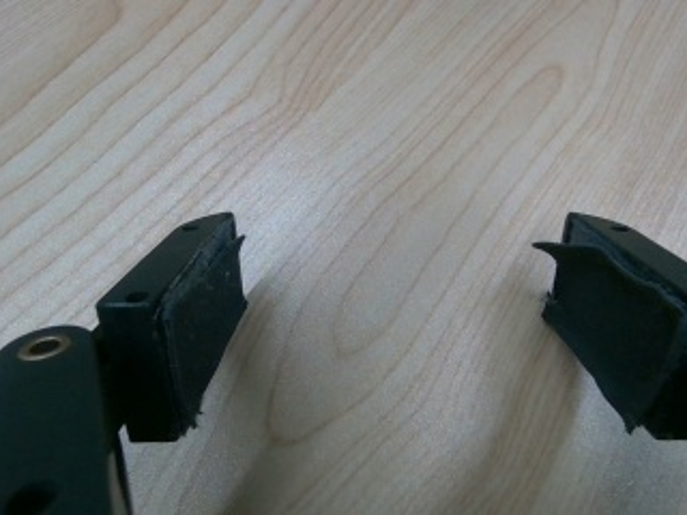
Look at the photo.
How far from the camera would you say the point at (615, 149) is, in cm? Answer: about 12.6 cm
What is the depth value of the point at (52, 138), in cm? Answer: about 13.1 cm
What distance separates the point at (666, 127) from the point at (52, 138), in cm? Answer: about 17.3 cm
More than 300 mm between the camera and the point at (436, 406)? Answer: no
